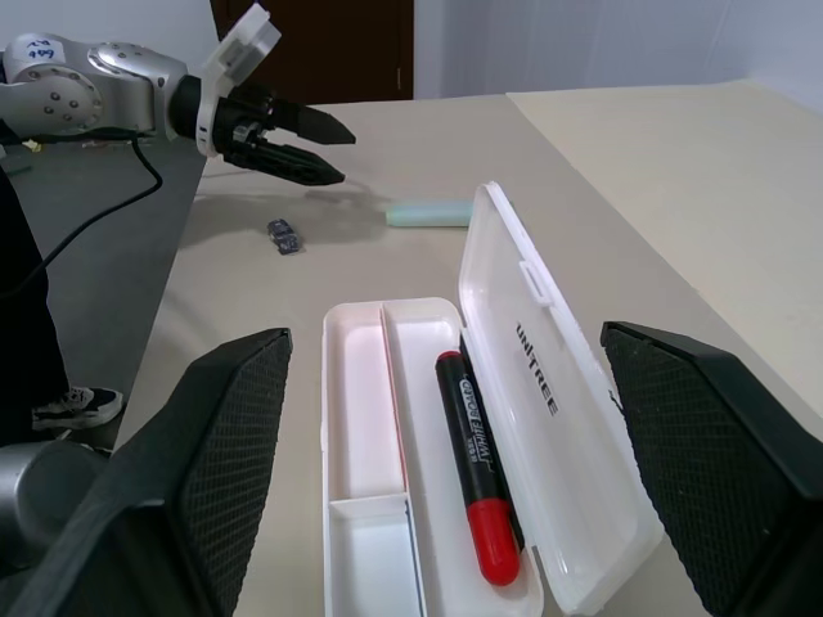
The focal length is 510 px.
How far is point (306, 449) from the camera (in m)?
0.26
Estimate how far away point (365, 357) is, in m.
0.31
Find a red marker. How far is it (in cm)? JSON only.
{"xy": [486, 507], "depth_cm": 22.0}
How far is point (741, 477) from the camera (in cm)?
6.2
